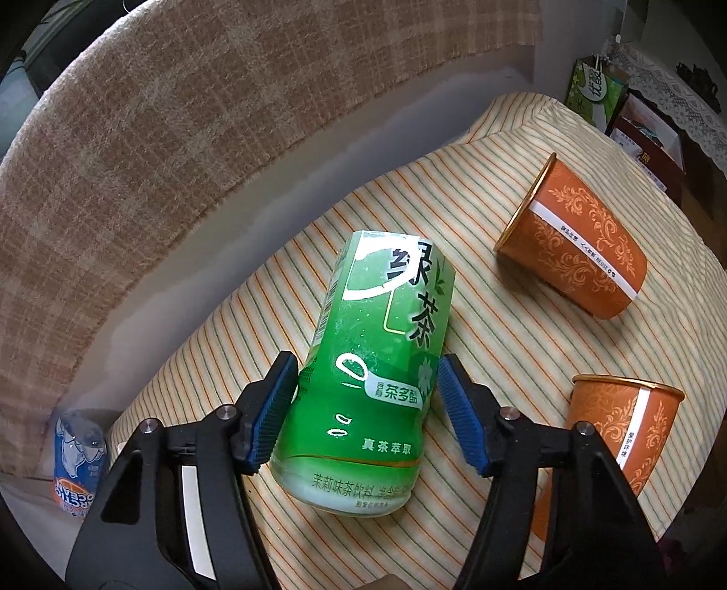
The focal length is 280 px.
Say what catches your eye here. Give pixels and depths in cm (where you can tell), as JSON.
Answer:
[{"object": "blue can", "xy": [79, 459]}, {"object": "green tea cup", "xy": [372, 363], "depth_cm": 9.8}]

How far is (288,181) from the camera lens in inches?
6.88

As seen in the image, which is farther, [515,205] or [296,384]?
[515,205]

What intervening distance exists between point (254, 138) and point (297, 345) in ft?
0.41

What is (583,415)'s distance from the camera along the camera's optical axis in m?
0.09

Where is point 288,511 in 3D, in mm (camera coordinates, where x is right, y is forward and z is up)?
(-46, 122, -134)

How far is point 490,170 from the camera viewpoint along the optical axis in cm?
18.9

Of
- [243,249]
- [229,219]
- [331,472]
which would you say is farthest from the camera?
[243,249]

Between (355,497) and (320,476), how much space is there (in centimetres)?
1.4

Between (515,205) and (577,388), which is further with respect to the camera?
(515,205)

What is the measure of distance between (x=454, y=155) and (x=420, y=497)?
23.9cm

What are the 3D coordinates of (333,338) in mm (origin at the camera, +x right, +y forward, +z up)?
(-12, 104, -20)

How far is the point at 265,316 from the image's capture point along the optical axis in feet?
0.58

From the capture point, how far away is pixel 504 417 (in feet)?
0.23

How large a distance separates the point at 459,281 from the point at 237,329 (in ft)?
0.49

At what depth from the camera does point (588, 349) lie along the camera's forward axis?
0.424 feet

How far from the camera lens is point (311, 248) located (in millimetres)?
191

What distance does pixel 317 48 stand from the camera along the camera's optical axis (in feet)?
0.36
